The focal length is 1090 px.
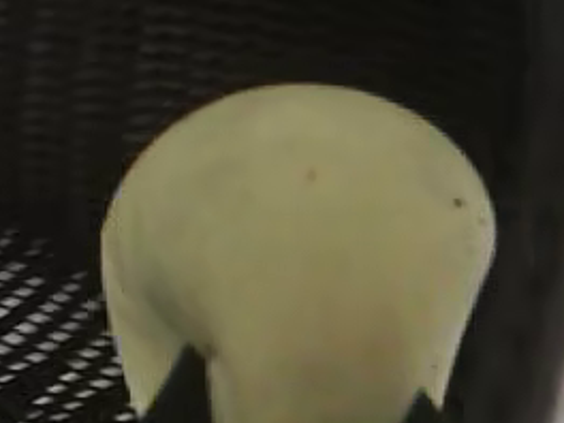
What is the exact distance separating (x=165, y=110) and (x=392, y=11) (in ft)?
0.254

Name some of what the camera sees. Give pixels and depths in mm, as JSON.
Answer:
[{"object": "pastry", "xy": [302, 251], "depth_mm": 110}]

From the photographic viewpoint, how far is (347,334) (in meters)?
0.104

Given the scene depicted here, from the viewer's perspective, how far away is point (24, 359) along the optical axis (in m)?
0.317

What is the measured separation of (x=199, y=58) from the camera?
32.5cm

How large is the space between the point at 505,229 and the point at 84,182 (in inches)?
7.37

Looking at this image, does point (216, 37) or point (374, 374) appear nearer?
point (374, 374)

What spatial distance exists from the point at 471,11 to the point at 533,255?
119 mm

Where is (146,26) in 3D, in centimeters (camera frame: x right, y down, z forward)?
(-4.1, -5.6, 33.0)

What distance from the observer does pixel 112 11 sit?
1.098ft

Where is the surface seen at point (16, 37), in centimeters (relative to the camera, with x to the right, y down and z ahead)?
(-8.6, -5.6, 35.1)

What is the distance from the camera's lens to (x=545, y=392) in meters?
0.195

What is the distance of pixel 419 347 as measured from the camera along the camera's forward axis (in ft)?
0.356

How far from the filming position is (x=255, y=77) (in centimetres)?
31.8

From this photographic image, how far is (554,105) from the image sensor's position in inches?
7.22

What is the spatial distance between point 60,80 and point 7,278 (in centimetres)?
6.5
